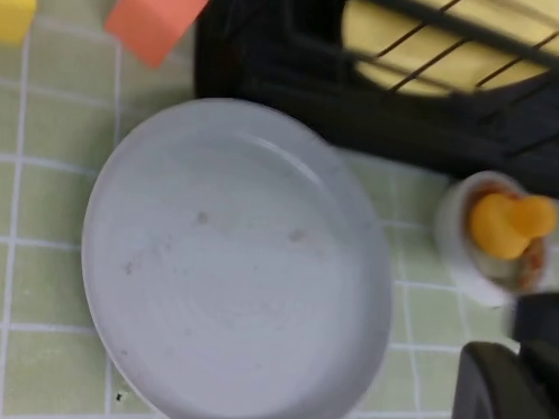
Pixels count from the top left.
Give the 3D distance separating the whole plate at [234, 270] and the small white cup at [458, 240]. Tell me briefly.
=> Around 16.6 cm.
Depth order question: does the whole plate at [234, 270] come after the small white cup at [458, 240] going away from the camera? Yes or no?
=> No
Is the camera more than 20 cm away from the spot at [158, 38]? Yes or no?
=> Yes
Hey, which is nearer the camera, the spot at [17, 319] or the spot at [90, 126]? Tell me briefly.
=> Should be the spot at [17, 319].
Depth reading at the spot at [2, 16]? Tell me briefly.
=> Somewhere near 34.5 cm.
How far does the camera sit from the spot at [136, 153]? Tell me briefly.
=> Close to 38.9 cm.
